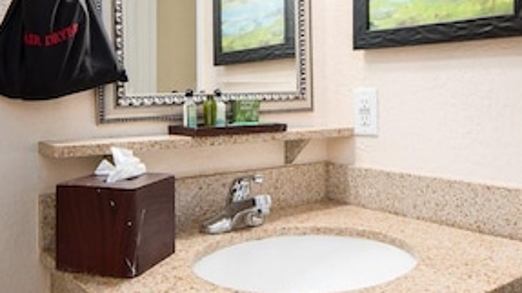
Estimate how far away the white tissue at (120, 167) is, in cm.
85.6
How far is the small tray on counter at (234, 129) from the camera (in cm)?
105.3
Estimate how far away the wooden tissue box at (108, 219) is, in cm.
79.1
